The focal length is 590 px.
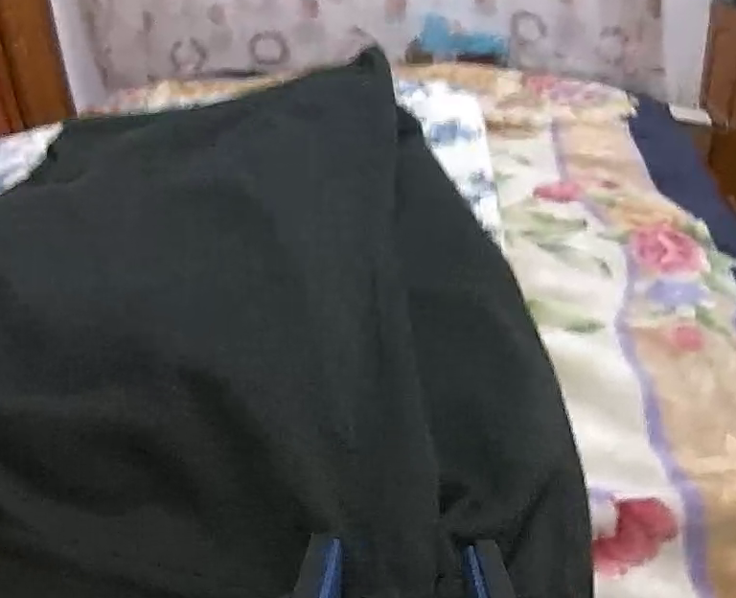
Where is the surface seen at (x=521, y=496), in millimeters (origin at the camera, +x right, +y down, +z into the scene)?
(36, 46, 129)

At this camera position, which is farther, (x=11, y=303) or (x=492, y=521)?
(x=11, y=303)

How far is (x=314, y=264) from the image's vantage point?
181mm

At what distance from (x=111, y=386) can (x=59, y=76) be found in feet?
8.279

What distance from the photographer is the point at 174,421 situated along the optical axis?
0.131 metres

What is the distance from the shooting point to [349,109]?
283mm

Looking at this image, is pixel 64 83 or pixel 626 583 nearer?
pixel 626 583

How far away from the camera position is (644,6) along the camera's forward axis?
174.6 cm

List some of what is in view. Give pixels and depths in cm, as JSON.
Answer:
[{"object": "flowered blanket", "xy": [685, 437], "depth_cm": 47.1}]

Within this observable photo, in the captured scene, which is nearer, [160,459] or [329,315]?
[160,459]

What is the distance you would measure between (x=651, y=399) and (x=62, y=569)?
0.531 meters

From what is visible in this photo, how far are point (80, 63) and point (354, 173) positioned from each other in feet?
8.225

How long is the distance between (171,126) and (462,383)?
228 mm

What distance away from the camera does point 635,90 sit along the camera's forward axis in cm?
192.5

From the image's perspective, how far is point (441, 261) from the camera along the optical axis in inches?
8.13

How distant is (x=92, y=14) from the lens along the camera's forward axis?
205.6 cm

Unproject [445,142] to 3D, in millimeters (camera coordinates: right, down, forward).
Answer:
(44, -93, 338)

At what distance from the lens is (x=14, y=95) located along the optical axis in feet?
4.276
